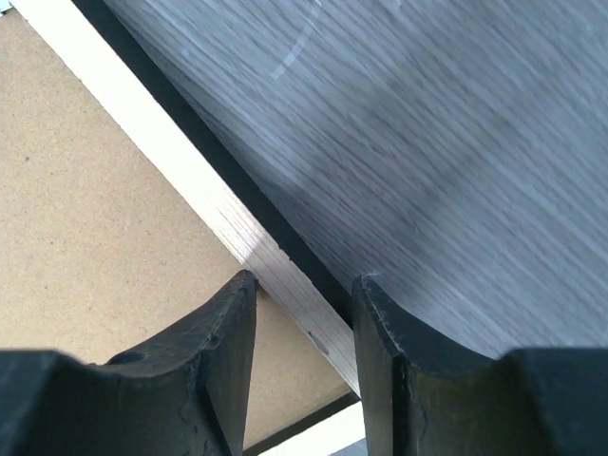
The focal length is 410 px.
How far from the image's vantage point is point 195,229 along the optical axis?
15.4 cm

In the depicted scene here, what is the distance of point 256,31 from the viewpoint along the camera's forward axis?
0.13 meters

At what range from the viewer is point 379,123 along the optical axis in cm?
13.8

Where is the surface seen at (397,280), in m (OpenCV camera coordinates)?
(0.035, 0.020, 0.153)

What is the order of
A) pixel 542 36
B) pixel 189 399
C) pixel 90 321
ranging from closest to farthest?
pixel 189 399
pixel 542 36
pixel 90 321

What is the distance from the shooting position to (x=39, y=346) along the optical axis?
0.582 ft

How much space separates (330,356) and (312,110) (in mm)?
90

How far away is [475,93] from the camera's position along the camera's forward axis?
5.14 inches

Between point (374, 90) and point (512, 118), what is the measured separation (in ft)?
0.15

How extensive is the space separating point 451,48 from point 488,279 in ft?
0.27

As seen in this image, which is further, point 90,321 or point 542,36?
point 90,321

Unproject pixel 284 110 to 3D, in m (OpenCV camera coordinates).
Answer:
(-0.007, -0.040, 0.140)

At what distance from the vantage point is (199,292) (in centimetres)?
16.2

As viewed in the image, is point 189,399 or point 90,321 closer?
point 189,399

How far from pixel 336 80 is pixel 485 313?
0.10m

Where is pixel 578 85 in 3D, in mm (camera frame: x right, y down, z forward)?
(85, -45, 125)

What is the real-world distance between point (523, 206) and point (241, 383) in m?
0.11

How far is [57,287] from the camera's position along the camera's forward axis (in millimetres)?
168

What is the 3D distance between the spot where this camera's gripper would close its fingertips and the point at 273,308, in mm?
19

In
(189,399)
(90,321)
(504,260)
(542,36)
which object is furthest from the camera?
(90,321)

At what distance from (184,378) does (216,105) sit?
0.345 ft

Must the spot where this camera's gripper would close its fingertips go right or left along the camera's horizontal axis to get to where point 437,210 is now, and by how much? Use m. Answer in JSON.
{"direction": "right", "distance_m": 0.046}

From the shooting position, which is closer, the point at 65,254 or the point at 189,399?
the point at 189,399

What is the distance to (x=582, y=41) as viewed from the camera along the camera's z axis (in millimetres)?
122

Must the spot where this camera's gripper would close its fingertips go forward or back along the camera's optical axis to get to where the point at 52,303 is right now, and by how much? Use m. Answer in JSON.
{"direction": "forward", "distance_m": 0.021}

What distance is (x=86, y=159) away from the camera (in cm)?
15.0

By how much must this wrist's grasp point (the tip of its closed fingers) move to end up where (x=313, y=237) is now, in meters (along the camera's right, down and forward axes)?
(0.003, -0.016, 0.004)
